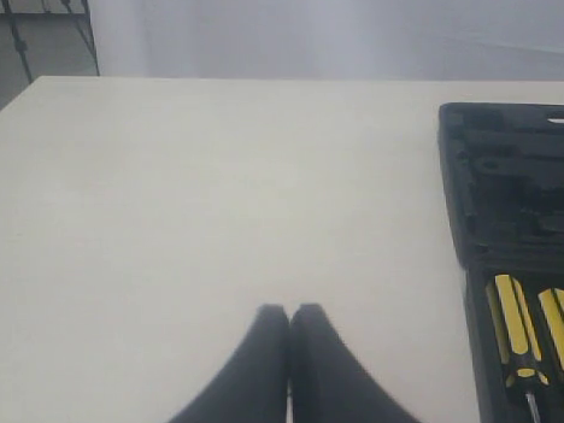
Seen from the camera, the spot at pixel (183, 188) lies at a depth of 49.9 cm.
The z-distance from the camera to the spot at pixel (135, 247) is 43.4 cm.
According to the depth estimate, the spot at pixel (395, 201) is 47.6 cm from the camera.
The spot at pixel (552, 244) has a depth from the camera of 38.9 cm.
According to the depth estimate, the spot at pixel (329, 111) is 61.5 cm from the camera.
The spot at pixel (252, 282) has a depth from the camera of 40.2 cm.
